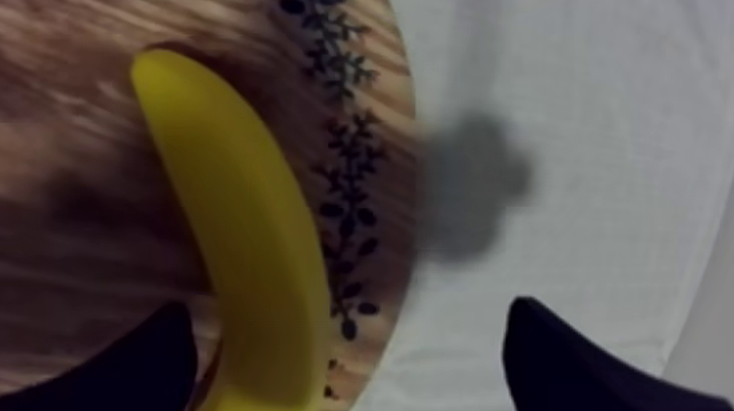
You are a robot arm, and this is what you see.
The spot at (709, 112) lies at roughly 211 mm from the camera.
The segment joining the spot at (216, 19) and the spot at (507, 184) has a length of 115 mm.
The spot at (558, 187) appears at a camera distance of 193 mm.
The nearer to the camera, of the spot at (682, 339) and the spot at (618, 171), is the spot at (618, 171).
